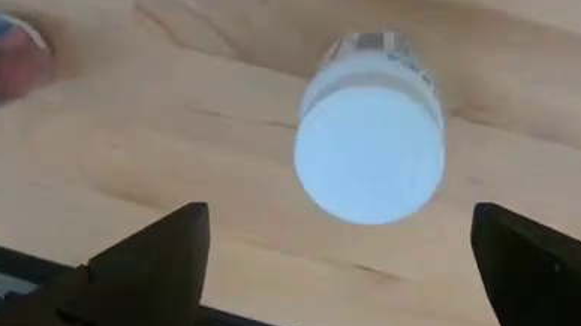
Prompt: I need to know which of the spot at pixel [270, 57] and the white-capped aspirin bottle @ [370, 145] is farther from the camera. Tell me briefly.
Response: The spot at pixel [270, 57] lies farther out.

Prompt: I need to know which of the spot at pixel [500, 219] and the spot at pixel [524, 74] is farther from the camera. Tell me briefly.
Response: The spot at pixel [524, 74] lies farther out.

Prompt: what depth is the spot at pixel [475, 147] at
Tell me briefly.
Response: It's about 22.8 centimeters away.

